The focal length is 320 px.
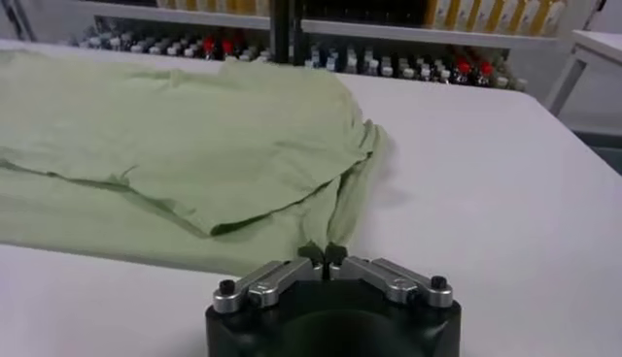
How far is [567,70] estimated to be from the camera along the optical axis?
3.288 ft

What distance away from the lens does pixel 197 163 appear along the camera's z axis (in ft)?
1.013

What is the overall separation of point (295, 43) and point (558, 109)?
0.912m

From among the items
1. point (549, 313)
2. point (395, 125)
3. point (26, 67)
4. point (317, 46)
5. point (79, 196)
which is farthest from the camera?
point (317, 46)

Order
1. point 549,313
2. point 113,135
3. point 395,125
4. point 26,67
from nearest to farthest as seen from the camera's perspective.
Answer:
point 549,313 < point 113,135 < point 395,125 < point 26,67

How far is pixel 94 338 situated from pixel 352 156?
242mm

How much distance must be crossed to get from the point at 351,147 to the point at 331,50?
1.144 m

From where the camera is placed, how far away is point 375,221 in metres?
0.268

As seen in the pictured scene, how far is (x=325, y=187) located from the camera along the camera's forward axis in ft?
0.920

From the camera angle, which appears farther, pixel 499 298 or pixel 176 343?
pixel 499 298

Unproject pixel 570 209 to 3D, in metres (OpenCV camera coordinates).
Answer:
(0.236, 0.025, 0.295)

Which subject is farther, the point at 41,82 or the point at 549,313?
the point at 41,82

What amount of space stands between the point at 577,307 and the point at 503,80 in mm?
1220

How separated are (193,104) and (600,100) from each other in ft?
7.846

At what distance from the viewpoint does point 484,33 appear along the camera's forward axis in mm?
1119

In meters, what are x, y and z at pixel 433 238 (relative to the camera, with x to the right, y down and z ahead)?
(0.095, 0.045, 0.257)

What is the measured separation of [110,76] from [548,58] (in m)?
1.578

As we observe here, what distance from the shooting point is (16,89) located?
16.23 inches

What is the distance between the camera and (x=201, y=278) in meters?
0.216

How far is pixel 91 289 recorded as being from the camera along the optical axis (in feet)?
0.667

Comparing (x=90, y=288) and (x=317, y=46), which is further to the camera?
(x=317, y=46)

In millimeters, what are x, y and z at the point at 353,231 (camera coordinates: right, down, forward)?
(31, 39, 257)

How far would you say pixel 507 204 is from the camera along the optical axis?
0.295 m
